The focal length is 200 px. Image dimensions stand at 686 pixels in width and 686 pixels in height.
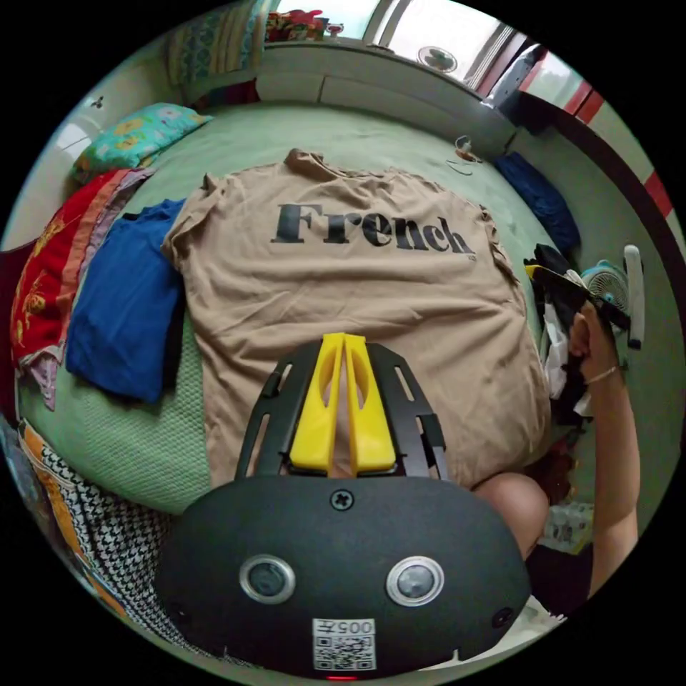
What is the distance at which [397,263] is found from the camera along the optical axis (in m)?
0.285

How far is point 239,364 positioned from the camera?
0.201 meters

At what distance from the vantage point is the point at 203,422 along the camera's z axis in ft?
0.609

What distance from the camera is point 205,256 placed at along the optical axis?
0.698 feet

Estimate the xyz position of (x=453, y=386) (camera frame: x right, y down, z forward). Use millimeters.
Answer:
(148, 56, 252)

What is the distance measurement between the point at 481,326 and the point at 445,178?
21.23 inches

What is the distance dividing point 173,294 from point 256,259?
118 millimetres

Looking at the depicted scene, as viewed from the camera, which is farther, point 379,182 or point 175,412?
point 379,182

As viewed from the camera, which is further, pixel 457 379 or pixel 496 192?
pixel 496 192

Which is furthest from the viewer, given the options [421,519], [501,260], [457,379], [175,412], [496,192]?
[496,192]

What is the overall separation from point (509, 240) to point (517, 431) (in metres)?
0.505

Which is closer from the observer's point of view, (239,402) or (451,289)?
(239,402)

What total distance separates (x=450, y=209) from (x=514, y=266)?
0.689 feet

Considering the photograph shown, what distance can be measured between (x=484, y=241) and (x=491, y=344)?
0.261 m

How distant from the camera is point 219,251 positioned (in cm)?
22.3

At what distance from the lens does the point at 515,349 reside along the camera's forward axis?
0.289 m

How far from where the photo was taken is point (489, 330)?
0.943ft

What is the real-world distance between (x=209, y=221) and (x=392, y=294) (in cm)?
29.5

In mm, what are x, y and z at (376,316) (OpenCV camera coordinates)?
(37, -37, 247)

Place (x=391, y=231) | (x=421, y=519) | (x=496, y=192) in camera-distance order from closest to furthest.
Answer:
(x=421, y=519)
(x=391, y=231)
(x=496, y=192)

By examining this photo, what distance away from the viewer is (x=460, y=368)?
26.2 centimetres

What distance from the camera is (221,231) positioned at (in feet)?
0.758

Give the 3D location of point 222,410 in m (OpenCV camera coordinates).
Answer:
(-0.138, 0.071, 0.190)
